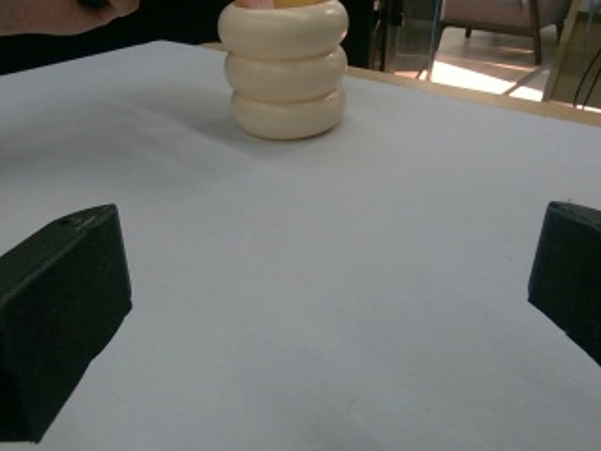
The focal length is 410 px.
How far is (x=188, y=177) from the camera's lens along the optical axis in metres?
0.30

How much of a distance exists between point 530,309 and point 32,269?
7.58 inches

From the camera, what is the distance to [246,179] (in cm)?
29.2

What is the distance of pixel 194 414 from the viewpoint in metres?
0.15

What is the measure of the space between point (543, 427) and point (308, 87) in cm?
26.2

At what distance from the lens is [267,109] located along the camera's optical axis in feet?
1.07

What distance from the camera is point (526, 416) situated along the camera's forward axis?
14.5 centimetres

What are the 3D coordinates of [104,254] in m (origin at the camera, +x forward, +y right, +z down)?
(0.080, -0.038, 0.006)

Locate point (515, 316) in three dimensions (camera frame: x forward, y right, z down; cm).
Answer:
(18.1, 9.6, 4.1)

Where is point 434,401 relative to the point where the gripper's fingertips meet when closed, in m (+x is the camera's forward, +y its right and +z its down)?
(0.039, 0.041, 0.059)

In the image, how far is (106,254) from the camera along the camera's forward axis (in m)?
0.08

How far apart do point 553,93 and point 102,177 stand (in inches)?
58.91

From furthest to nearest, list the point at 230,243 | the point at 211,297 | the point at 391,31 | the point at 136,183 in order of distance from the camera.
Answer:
the point at 391,31 > the point at 136,183 > the point at 230,243 > the point at 211,297

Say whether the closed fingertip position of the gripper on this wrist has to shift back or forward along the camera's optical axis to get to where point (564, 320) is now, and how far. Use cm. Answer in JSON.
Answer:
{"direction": "back", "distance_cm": 3.1}

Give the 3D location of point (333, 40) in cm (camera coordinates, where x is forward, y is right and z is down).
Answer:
(30.7, 2.5, -14.0)

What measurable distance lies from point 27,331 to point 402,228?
0.673 ft

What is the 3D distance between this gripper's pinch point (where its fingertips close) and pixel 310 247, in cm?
11.6

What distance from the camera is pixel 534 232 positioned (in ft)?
0.76

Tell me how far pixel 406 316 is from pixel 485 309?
3.7 cm

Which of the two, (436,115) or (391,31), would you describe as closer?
(436,115)

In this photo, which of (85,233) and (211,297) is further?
(211,297)

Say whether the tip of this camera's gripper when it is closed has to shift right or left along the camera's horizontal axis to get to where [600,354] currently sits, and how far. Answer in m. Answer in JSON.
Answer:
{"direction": "right", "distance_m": 0.047}

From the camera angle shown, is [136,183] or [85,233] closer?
[85,233]

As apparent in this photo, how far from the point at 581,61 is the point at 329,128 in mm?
1316

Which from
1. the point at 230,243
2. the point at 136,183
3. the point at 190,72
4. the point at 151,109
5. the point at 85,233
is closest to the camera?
the point at 85,233

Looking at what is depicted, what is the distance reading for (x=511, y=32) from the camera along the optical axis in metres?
2.97

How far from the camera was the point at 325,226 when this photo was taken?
24.4cm
